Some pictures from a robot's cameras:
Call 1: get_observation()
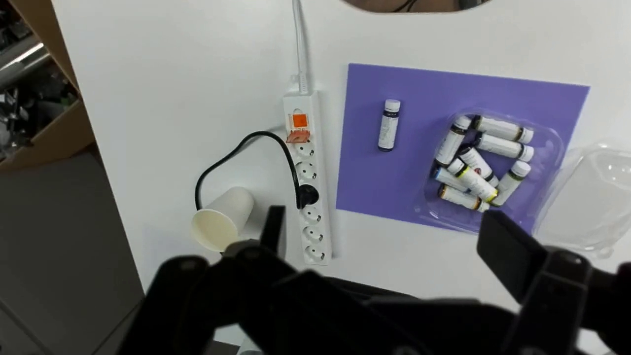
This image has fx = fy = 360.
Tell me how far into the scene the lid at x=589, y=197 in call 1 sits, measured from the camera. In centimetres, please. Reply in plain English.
It's 54.7 cm away.
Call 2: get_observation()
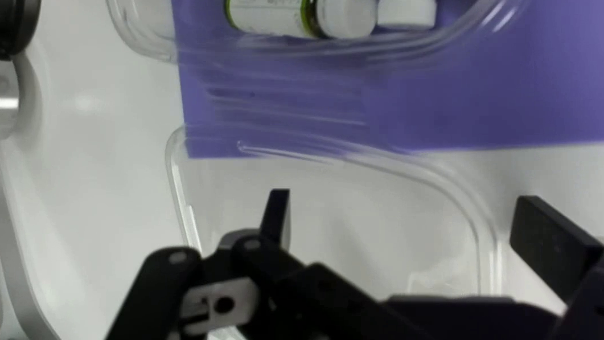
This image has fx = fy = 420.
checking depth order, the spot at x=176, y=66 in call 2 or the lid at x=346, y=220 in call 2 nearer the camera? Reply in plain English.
Going with the lid at x=346, y=220 in call 2.
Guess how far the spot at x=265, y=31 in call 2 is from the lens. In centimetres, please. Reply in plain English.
Maybe 19.0 cm.
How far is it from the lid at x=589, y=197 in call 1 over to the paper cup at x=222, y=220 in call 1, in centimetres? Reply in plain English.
57.9 cm or so.
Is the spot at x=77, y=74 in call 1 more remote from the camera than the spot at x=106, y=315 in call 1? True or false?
false
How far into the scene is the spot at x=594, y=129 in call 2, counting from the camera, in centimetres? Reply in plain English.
Roughly 13.9 cm.
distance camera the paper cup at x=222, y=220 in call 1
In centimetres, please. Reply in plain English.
Depth: 61.9 cm.
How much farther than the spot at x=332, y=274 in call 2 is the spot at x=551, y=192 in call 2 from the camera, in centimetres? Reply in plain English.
It's 5.4 cm deeper.
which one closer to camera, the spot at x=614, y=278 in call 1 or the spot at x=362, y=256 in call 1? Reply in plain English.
It's the spot at x=614, y=278 in call 1.
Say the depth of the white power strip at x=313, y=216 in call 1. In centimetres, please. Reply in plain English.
The white power strip at x=313, y=216 in call 1 sits about 64.5 cm away.
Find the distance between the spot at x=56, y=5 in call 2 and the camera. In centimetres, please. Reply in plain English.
35.4 cm.
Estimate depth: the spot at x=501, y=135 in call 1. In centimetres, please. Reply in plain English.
Close to 51.6 cm.
